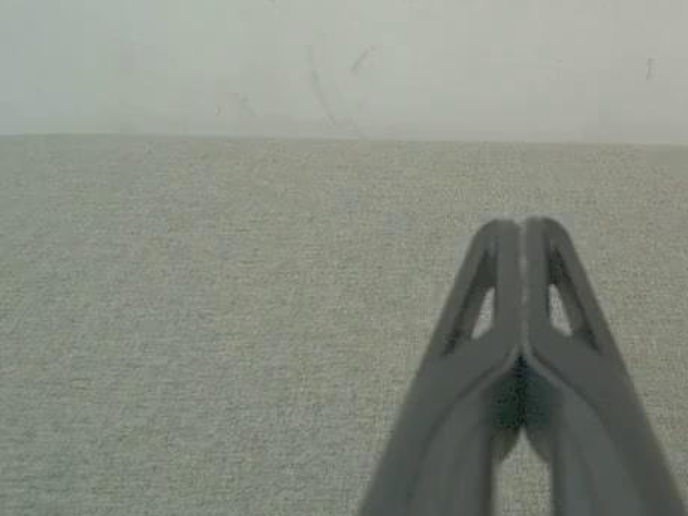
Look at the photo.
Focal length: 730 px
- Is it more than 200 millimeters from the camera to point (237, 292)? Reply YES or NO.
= YES
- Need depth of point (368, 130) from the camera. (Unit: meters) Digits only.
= 0.650
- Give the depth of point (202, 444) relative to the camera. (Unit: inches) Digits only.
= 10.7
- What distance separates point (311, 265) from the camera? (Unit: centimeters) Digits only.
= 34.8
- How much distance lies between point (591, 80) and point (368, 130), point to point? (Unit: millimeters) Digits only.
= 197
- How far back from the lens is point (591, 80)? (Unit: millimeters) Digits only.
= 580
